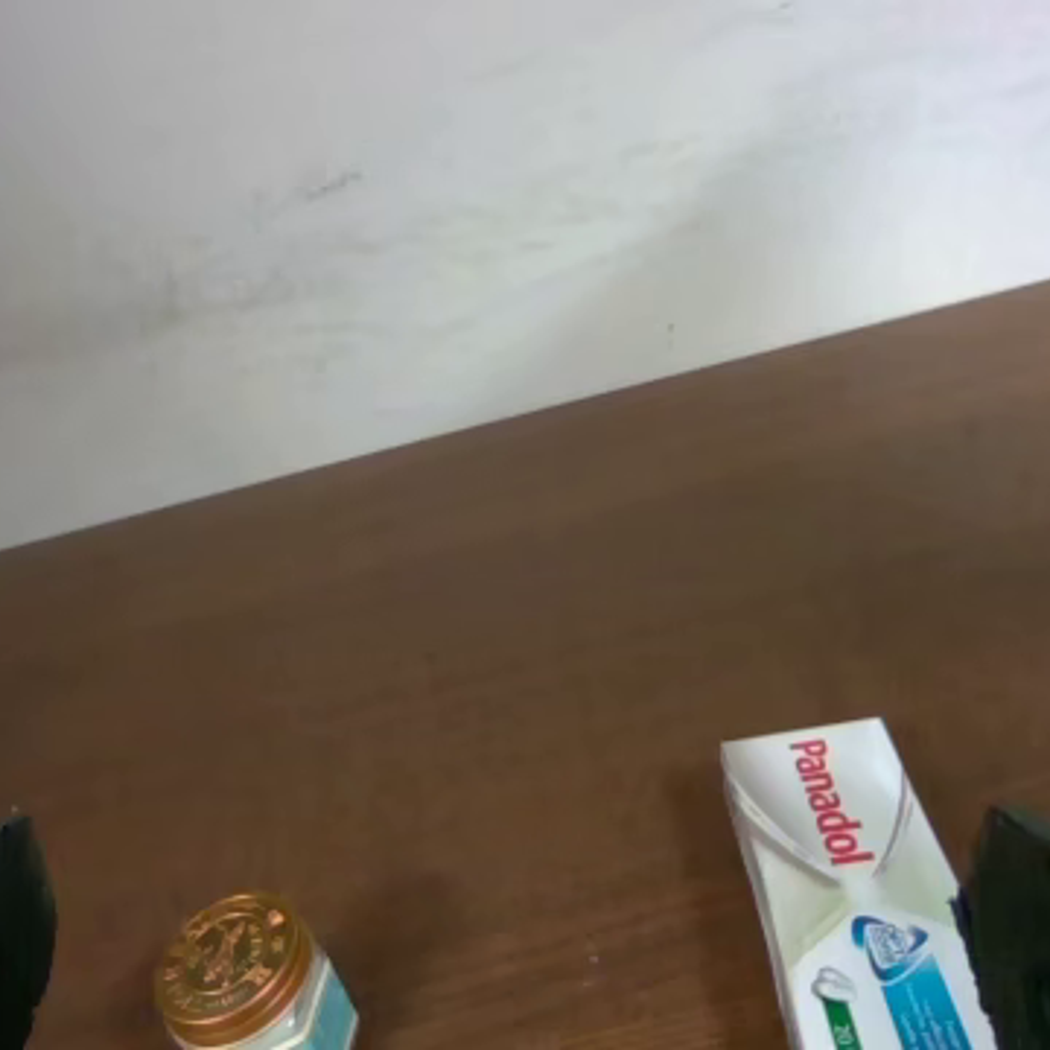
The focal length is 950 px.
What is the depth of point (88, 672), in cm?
48.3
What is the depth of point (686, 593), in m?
0.42
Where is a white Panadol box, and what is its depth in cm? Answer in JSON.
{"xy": [847, 864], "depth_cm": 25.0}
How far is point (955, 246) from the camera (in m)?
0.61
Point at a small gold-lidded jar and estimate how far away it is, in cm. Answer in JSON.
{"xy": [252, 993], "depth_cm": 23.0}
